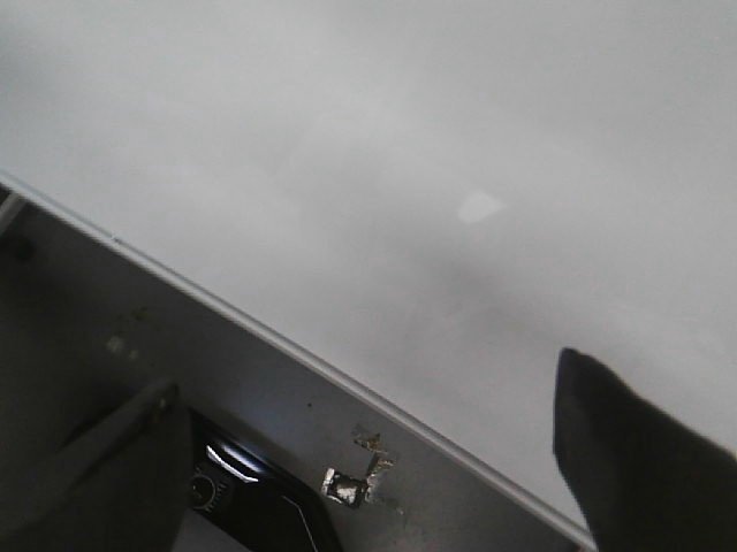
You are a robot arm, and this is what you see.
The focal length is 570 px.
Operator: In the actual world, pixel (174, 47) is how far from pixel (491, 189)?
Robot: ~19 cm
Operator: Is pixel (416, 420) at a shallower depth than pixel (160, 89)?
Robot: No
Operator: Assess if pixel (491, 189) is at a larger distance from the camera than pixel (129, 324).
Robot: No
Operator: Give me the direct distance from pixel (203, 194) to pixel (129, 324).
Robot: ~90 cm
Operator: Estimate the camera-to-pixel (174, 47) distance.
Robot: ~31 cm
